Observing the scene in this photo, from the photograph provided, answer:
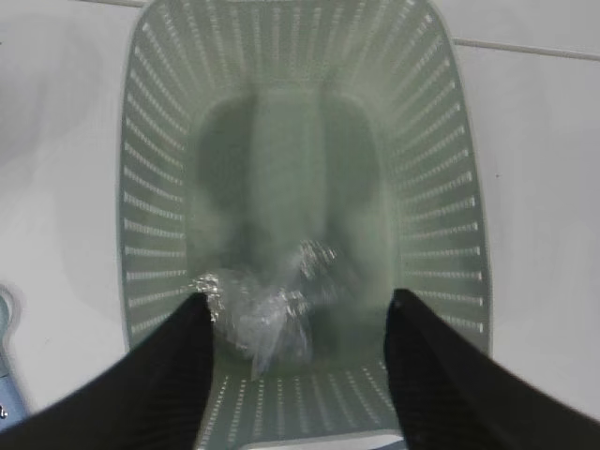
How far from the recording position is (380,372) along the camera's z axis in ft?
0.848

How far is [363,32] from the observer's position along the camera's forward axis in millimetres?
255

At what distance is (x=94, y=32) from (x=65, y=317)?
18.1 cm

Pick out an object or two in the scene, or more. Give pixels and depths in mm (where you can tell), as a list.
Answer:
- crumpled clear plastic sheet [262, 315]
- green basket [442, 142]: 237 mm

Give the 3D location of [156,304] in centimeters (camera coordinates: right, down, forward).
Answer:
(-6.9, 4.6, 22.0)

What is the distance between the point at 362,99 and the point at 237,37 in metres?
0.088

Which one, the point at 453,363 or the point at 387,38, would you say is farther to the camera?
the point at 387,38

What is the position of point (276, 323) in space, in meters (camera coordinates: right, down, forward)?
(-0.016, 0.070, 0.276)

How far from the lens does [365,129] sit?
299 mm

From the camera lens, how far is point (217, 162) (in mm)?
291

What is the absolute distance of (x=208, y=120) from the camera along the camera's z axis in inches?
11.50

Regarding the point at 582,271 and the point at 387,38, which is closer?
the point at 387,38

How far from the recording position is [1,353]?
0.876 ft

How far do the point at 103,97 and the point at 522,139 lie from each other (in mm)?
275

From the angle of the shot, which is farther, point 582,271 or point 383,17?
point 582,271

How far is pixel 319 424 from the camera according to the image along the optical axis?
0.688ft

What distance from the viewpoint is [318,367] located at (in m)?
0.271

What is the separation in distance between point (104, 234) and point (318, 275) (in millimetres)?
133
